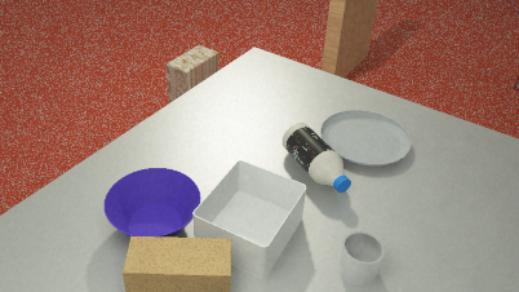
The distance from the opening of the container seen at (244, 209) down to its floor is 0.072 metres.
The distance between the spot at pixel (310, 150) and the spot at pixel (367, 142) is 0.175 metres.
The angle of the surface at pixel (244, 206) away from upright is 90°.
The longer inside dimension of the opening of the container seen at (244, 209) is 0.151 metres.
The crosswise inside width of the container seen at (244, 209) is 0.128 metres.
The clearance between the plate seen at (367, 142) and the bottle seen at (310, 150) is 0.023 metres.
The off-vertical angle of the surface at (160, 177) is 29°.
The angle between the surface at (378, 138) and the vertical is 90°.
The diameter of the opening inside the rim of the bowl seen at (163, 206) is 0.156 metres.
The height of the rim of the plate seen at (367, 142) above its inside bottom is 0.013 metres.
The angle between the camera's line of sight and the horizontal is 39°.
